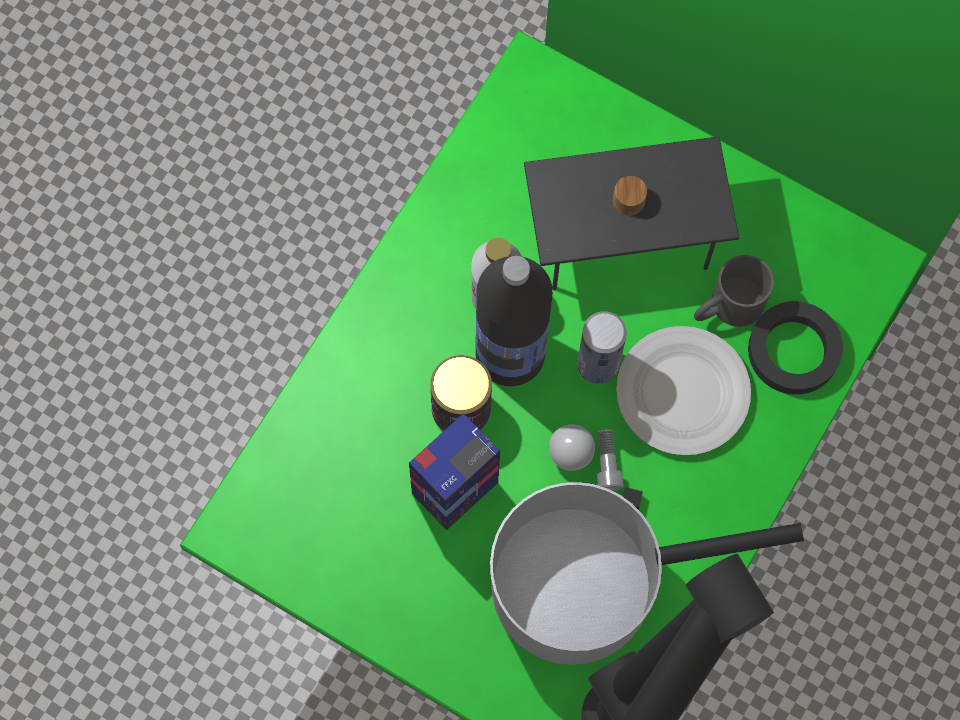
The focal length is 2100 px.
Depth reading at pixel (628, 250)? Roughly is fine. around 2.5 m
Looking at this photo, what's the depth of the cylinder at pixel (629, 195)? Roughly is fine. around 2.5 m
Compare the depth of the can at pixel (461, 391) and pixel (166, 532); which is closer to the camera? the can at pixel (461, 391)
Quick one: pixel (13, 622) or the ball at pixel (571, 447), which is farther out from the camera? pixel (13, 622)
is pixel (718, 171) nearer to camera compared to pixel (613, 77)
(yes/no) yes
